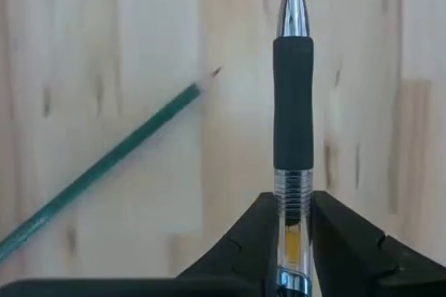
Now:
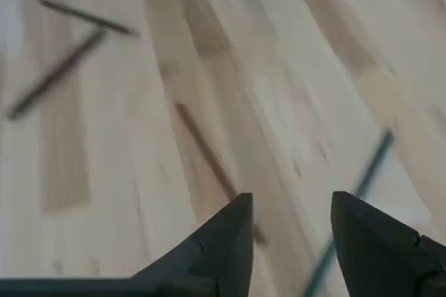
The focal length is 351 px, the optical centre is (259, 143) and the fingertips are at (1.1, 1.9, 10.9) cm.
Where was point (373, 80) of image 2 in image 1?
out of view
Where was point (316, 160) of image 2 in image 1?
[84, 99]
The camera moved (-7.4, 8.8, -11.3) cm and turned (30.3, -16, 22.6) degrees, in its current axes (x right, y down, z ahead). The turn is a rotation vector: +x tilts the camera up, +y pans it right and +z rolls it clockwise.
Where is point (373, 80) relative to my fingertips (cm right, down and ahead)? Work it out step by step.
In image 1: out of view, so can't triangulate
Estimated depth: about 32.9 cm
Right of the camera = (x - centre x) * depth / focal length = (373 - 259) * 32.9 / 351 = 10.7 cm
Down from the camera = (y - centre y) * depth / focal length = (80 - 143) * 32.9 / 351 = -5.9 cm
From the fingertips = (right, down, depth) - fingertips = (10.7, -5.9, 32.9) - (1.1, 1.9, 10.9) = (9.6, -7.8, 22.0) cm
Would the fingertips close on that exact spot? no
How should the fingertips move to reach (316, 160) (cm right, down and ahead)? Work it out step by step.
In image 1: (84, 99)
Lens distortion: small
Corrected for the turn = (84, 99) rotated by (-30.3, 16, -22.6) degrees = (215, 341)
Parallax in y = 341 - 160 = 181 px
Pixels from centre = 341 - 143 = 198 px
Depth = (focal length * move down - pixels from centre * move ahead) / parallax = (351 * 8.8 - 198 * (-11.3)) / 181 = (3088.8 - (-2237.4)) / 181 = 5326.2 / 181 = 29.4 cm
Right of the camera = (x - centre x) * depth / focal length = (316 - 259) * 29.4 / 351 = 4.8 cm
Down from the camera = (y - centre y) * depth / focal length = (160 - 143) * 29.4 / 351 = 1.4 cm
From the fingertips = (right, down, depth) - fingertips = (4.8, 1.4, 29.4) - (1.1, 1.9, 10.9) = (3.7, -0.5, 18.5) cm
Would the fingertips close on that exact spot? no
